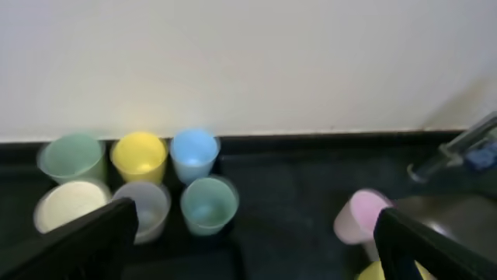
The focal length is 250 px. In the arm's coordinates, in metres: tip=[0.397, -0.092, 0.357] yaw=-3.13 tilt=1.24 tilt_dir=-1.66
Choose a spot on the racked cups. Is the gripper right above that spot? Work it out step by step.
Racked cups: pixel (208, 204)
Spot straight below the gripper: below the image
Offset right in the image ≈ -0.001 m
Offset up in the image ≈ 0.151 m
Image right, in the arm's axes = (cos(yaw), sin(yaw)) = (cos(-3.13), sin(-3.13)) = (-1.000, -0.012)
Image up, in the arm's axes = (-sin(yaw), cos(yaw)) = (0.012, -1.000)
Move = offset right × image right + offset up × image up = -0.001 × (-1.000, -0.012) + 0.151 × (0.012, -1.000) = (0.003, -0.151) m
Goal = tip + move = (0.397, -0.092) + (0.003, -0.151) = (0.400, -0.243) m
Length of the move = √(0.003² + (-0.151)²) = 0.151 m
Lined up (within 0.02 m)? 0.151 ≥ 0.02, so no
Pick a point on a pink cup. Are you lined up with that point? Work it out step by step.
Pink cup: pixel (361, 218)
Spot straight below the gripper: below the image
Offset right in the image ≈ 0.254 m
Offset up in the image ≈ 0.163 m
Image right, in the arm's axes = (cos(yaw), sin(yaw)) = (cos(-3.13), sin(-3.13)) = (-1.000, -0.012)
Image up, in the arm's axes = (-sin(yaw), cos(yaw)) = (0.012, -1.000)
Move = offset right × image right + offset up × image up = 0.254 × (-1.000, -0.012) + 0.163 × (0.012, -1.000) = (-0.252, -0.166) m
Goal = tip + move = (0.397, -0.092) + (-0.252, -0.166) = (0.145, -0.258) m
Length of the move = √((-0.252)² + (-0.166)²) = 0.302 m
Lined up (within 0.02 m)? 0.302 ≥ 0.02, so no
